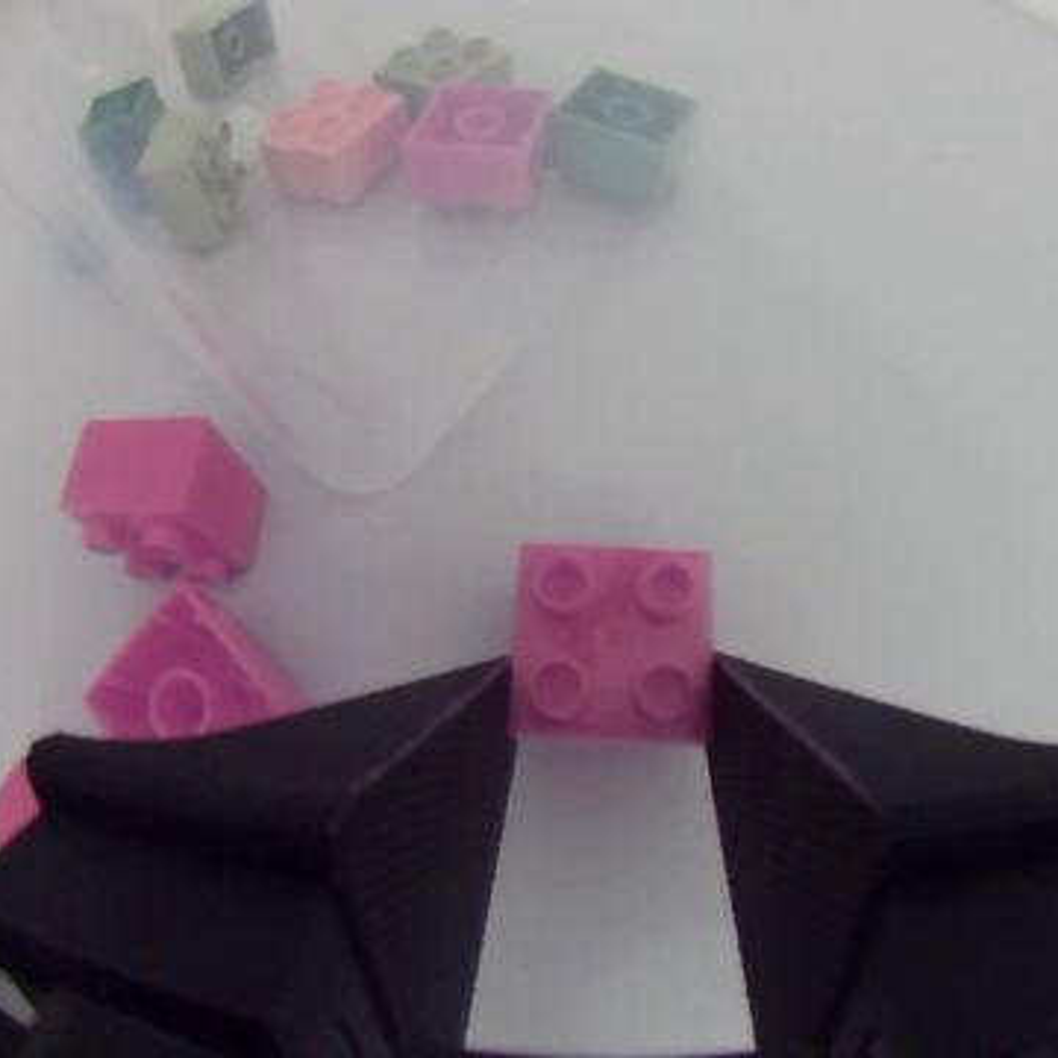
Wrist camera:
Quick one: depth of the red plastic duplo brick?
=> 10.1 centimeters
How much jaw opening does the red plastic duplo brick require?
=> 3.0 centimeters
